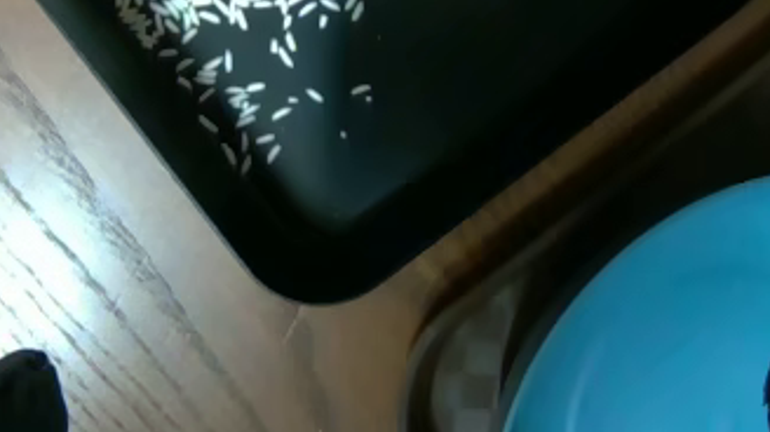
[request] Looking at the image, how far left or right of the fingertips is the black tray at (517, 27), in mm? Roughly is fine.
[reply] Right 35 millimeters.
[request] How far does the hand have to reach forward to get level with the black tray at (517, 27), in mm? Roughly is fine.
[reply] 172 millimeters.
